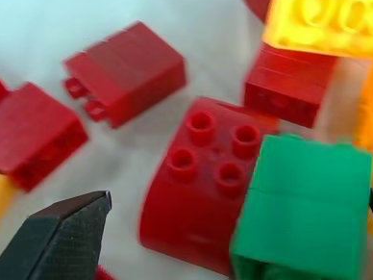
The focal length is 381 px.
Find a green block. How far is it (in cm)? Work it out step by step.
Position in the image: (305, 221)
Endpoints: (244, 200), (366, 235)
Size in the image = √((366 − 244)² + (235 − 200)²) = 127 px
Physical size ≈ 3.1 cm
Distance from the camera = focal length × physical size / size in the image = 381 × 3.1 / 127 = 9.3 cm
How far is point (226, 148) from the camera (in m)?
0.116
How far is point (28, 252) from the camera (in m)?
0.067
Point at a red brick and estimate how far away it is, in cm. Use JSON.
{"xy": [201, 182], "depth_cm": 11.1}
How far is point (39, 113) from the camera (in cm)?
13.0
